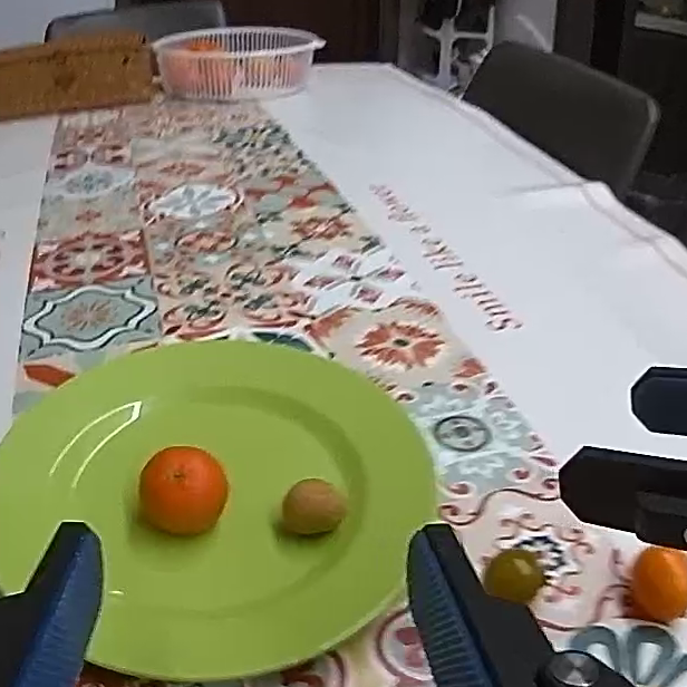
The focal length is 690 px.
Question: I'm curious how wide the orange located at (x=184, y=489) is.
[A] 4.1 centimetres [B] 8.3 centimetres [C] 34.2 centimetres [D] 16.8 centimetres
Answer: A

Question: What's the 3D distance the orange located at (x=184, y=489) to the green plate located at (x=240, y=599)?
[A] 57.0 centimetres [B] 5.6 centimetres [C] 12.1 centimetres [D] 26.3 centimetres
Answer: B

Question: depth of the patterned runner
[A] 61.1 centimetres [B] 14.1 centimetres [C] 29.4 centimetres [D] 127.2 centimetres
Answer: A

